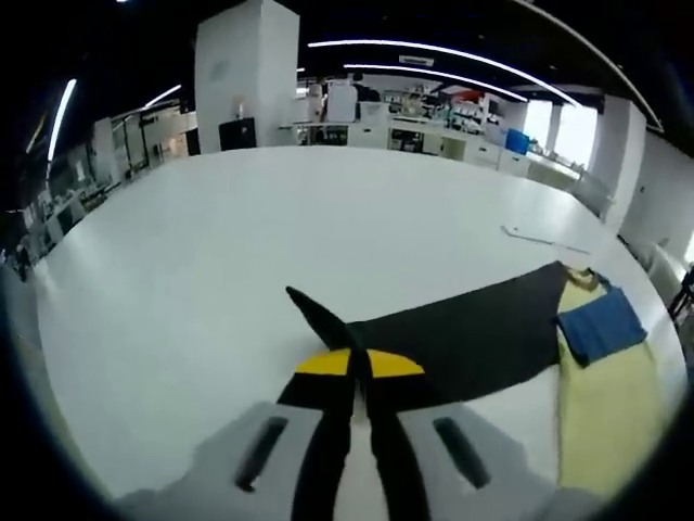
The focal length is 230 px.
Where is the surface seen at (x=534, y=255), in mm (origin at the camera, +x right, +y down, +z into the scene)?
(327, 1, 332)

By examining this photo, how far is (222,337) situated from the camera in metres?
0.197

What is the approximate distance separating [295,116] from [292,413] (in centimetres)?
256.8

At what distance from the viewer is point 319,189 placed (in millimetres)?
506

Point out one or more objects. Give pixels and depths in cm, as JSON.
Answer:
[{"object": "black sleeve", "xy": [466, 337], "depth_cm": 20.7}]

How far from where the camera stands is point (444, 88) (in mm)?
4700

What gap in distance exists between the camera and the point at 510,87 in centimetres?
412.8

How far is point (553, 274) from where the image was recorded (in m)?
0.280

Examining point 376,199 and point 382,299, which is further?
point 376,199

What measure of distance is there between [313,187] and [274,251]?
255mm

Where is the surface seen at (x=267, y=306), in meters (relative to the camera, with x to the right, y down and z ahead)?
(-0.099, 0.057, 0.236)

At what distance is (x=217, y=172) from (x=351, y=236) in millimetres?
649

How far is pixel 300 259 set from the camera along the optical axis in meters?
0.303

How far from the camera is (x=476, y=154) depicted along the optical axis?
1948 mm

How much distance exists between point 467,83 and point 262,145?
19.409 ft

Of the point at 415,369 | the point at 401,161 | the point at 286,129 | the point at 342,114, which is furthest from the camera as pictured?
the point at 286,129

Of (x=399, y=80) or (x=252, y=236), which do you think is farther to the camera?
(x=399, y=80)

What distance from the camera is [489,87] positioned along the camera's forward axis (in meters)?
4.315
